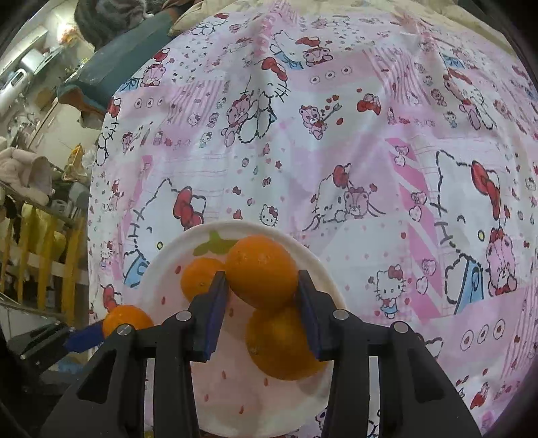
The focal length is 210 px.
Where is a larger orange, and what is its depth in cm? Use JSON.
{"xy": [260, 268], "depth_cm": 9.8}
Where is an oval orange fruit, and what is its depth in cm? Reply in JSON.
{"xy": [197, 277], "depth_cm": 15.9}
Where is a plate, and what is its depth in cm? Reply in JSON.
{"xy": [238, 400], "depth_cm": 13.6}
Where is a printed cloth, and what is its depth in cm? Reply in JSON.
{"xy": [380, 137], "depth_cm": 16.4}
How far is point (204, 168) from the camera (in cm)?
22.2
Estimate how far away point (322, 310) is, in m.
0.081
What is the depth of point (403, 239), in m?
0.131
